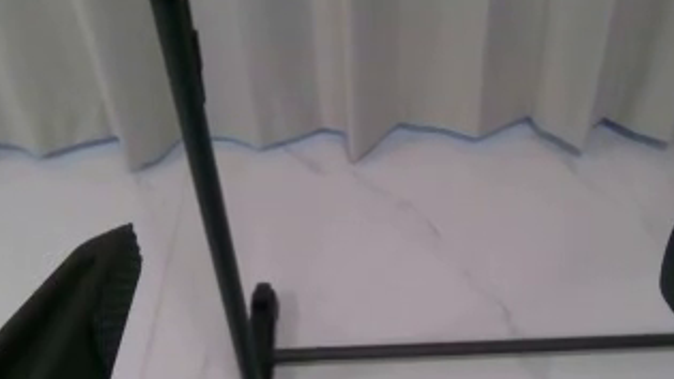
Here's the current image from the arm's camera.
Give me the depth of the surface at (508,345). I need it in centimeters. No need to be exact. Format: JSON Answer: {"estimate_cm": 95}
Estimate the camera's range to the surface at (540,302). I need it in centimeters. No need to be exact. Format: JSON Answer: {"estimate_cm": 102}
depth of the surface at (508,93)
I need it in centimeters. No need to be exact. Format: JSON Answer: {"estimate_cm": 131}
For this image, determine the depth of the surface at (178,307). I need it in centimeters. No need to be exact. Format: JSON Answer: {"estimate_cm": 104}
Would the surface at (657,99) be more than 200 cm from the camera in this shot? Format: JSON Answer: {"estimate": false}
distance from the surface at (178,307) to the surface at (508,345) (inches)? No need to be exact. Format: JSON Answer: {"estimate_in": 19}
